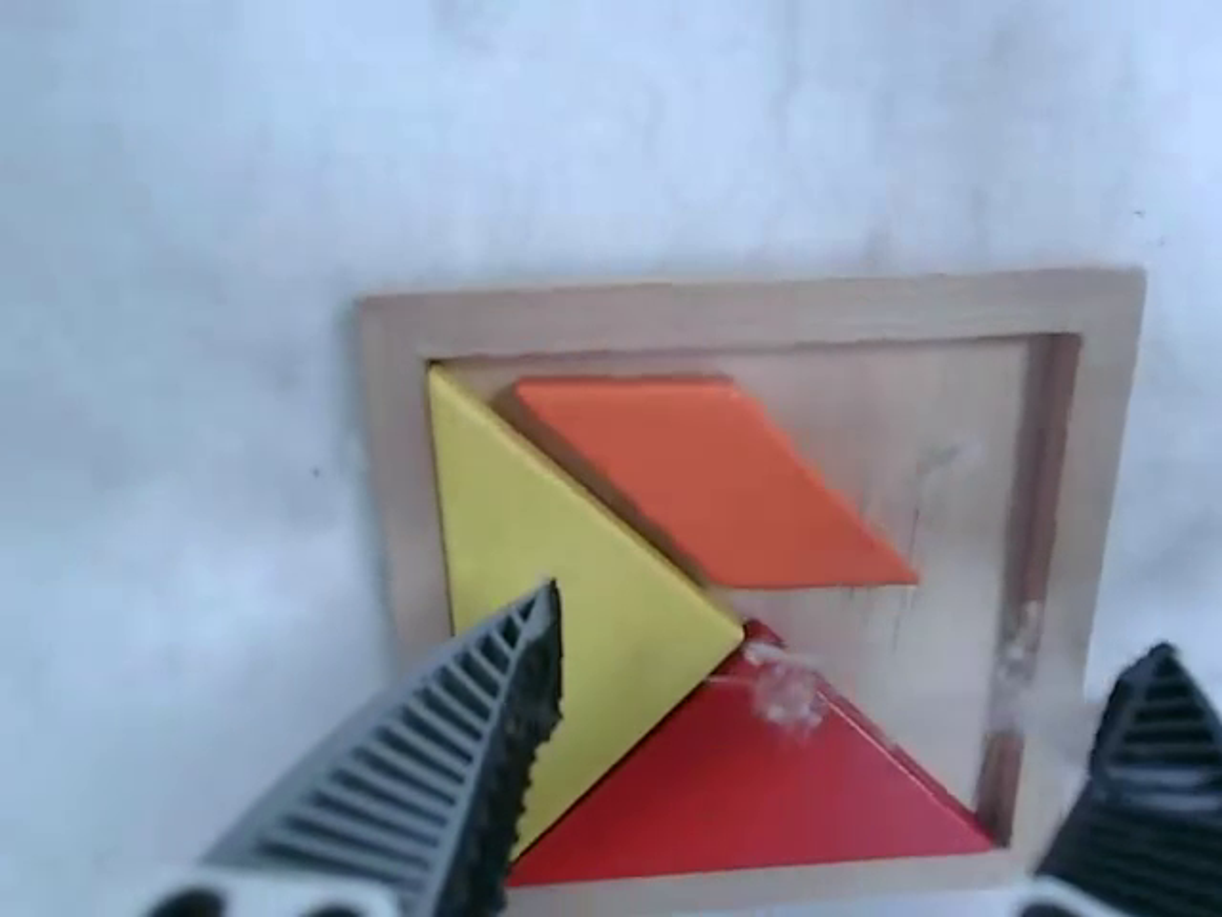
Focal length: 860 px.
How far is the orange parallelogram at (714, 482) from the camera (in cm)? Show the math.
True span ≈ 2.8 cm
Opposite edges: (663, 545), (769, 417)
Span in pixels = sqrt((769 - 663)^2 + (545 - 417)^2) = 166 px
Distance from the camera = focal length * true span / span in pixels = 860 * 2.8 / 166 = 14.5 cm
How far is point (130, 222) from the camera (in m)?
0.128
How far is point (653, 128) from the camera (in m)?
0.131
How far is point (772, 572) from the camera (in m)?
0.150
